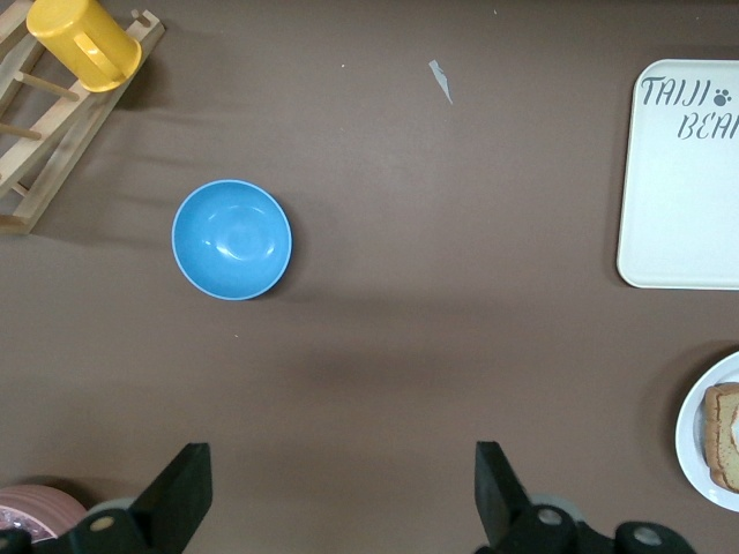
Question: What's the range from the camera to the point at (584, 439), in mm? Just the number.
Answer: 579

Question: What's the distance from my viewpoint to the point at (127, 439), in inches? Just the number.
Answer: 23.1

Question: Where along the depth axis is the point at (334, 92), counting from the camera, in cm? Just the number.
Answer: 52.4

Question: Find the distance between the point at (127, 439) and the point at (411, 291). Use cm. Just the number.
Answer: 42.3

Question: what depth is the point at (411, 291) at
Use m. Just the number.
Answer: 0.555

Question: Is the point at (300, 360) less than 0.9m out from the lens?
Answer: yes

